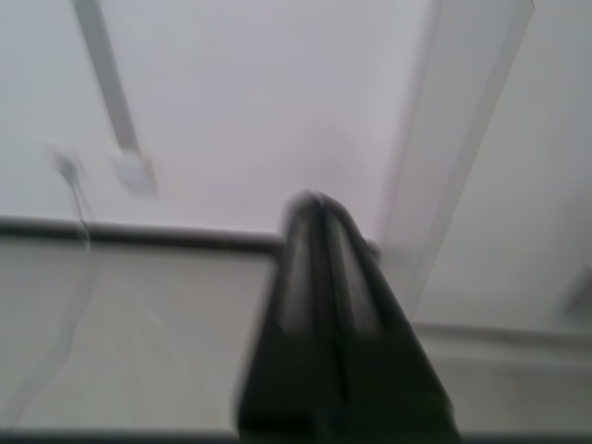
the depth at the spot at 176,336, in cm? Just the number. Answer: 84.0
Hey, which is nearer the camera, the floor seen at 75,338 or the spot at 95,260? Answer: floor seen at 75,338
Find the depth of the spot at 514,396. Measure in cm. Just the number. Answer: 80.7
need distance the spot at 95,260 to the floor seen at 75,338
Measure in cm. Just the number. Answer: 19.7
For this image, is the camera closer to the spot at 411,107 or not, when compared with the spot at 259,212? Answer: Yes.
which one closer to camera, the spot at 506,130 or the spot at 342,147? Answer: spot at 506,130
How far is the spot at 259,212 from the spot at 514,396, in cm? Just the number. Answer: 64.2
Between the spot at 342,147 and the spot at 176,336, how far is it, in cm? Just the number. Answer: 51.5
